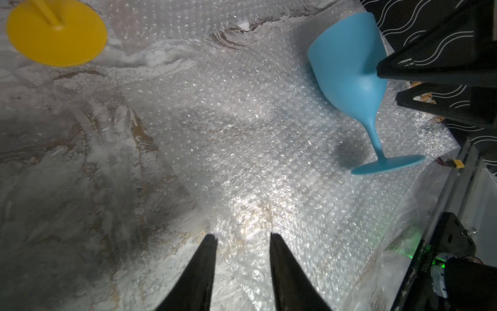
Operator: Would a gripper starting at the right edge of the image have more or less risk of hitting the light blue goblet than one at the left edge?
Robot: more
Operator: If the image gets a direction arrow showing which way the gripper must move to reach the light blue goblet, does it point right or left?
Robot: right
